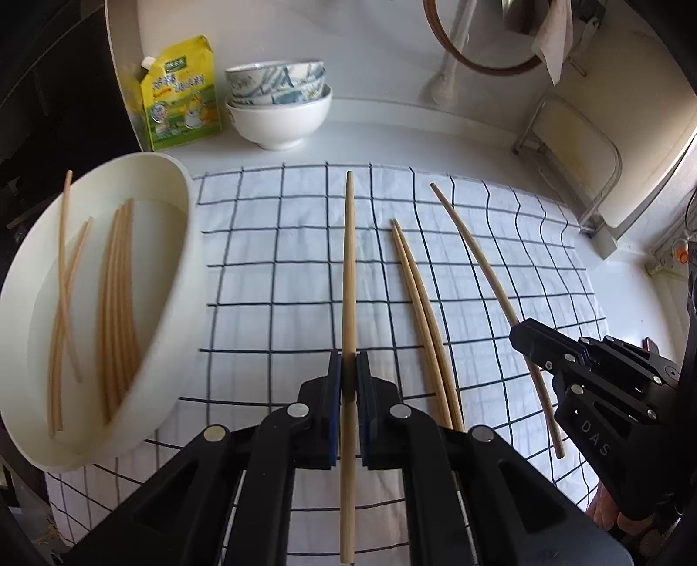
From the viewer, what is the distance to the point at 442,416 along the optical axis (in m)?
0.172

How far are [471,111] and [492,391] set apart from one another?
44.1cm

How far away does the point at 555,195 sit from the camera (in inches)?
12.83

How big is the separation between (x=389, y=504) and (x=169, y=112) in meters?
0.530

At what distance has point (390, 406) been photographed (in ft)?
0.267

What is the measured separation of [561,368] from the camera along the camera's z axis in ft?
0.330

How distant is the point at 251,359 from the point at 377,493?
13.3 centimetres

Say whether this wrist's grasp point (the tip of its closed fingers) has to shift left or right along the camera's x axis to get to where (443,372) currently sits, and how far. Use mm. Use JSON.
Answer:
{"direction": "right", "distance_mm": 73}

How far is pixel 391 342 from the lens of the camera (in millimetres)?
199

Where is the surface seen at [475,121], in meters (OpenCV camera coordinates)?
(0.227, -0.304, 0.365)

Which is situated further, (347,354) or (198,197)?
(198,197)

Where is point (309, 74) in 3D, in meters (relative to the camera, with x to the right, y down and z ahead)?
(-0.042, -0.232, 0.212)

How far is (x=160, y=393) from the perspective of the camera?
114mm

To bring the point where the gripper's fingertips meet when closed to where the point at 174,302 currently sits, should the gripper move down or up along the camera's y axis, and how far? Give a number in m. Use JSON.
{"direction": "up", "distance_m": 0.029}

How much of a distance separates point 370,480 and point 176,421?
0.146 m

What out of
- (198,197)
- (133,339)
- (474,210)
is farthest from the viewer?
(474,210)

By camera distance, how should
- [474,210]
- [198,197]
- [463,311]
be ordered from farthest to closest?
[474,210]
[198,197]
[463,311]

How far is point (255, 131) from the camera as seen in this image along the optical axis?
0.258m

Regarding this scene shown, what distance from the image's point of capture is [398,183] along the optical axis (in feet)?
0.879

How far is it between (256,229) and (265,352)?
11.9 centimetres

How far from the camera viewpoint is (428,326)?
8.05 inches

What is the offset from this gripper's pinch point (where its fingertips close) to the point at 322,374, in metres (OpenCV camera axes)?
(-0.018, 0.024, 0.052)

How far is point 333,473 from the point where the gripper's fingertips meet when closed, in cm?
9.0

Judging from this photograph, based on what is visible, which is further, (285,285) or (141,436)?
(285,285)

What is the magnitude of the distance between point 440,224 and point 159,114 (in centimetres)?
43.6

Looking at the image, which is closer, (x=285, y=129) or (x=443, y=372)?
(x=443, y=372)

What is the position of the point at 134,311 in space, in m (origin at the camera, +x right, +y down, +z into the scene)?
(-0.168, 0.015, 0.161)
